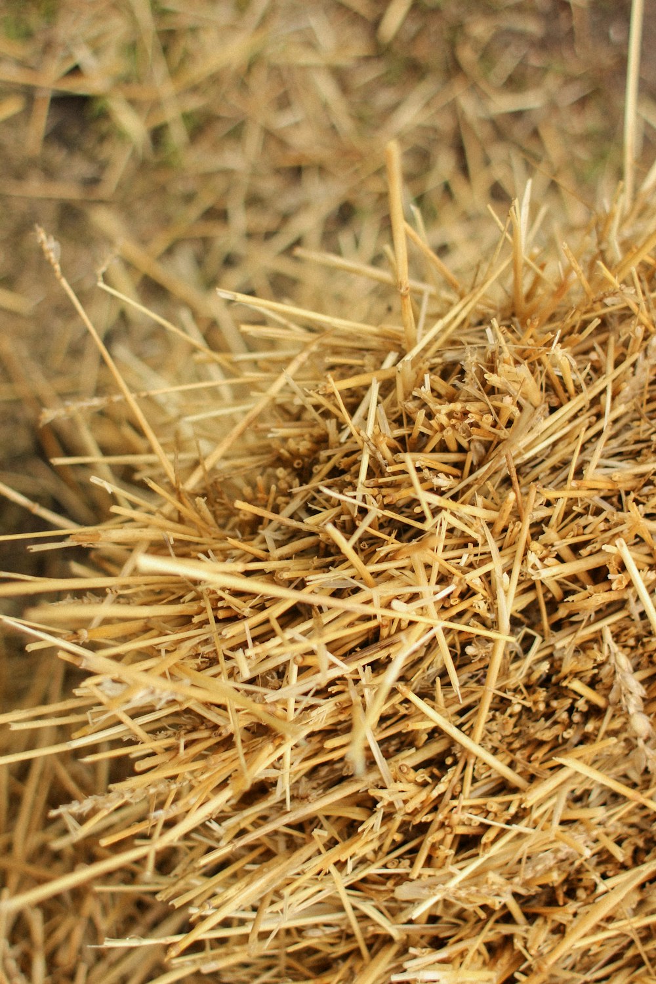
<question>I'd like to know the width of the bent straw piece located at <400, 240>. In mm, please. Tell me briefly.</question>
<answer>The real-world width of the bent straw piece located at <400, 240> is close to 4 millimeters.</answer>
